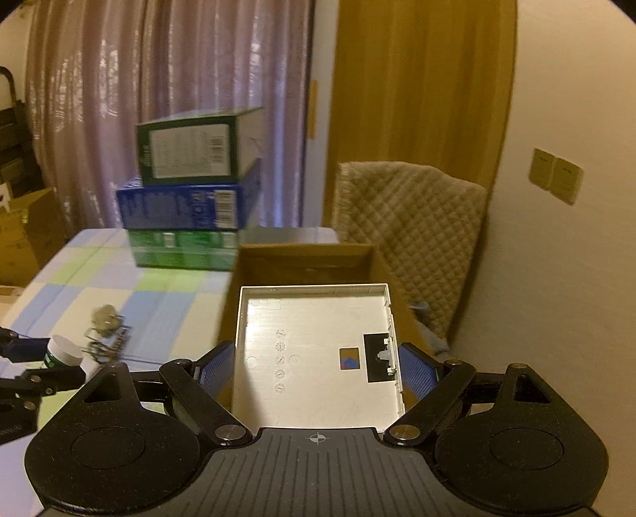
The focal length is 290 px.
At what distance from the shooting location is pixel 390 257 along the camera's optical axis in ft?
2.501

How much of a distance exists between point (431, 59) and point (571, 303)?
64.8cm

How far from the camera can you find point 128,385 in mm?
68

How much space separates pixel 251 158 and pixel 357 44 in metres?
0.364

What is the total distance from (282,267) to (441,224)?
1.569ft

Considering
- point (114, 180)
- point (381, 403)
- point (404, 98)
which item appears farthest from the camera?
point (114, 180)

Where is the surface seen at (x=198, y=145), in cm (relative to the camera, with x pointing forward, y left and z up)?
(45.0, 20.4, 22.4)

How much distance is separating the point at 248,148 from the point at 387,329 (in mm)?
500

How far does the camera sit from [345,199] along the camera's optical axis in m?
0.680

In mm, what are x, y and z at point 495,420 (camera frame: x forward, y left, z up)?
(55, -42, -34)

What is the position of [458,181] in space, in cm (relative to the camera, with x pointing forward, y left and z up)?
(68.7, -36.8, 24.3)

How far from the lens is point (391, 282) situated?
38.3 cm

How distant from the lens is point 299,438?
5.6 cm

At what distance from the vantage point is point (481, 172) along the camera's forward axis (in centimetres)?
71.7

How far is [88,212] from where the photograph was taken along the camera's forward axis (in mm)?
1463

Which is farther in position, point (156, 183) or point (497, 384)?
point (156, 183)

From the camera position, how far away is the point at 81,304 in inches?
18.57

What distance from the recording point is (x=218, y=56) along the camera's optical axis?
1.099 meters

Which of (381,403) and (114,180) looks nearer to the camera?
(381,403)

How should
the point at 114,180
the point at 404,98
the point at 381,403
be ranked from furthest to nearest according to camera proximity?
1. the point at 114,180
2. the point at 404,98
3. the point at 381,403

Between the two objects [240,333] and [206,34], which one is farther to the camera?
[206,34]

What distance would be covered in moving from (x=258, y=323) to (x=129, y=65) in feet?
5.615

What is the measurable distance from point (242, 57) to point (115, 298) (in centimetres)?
124.8
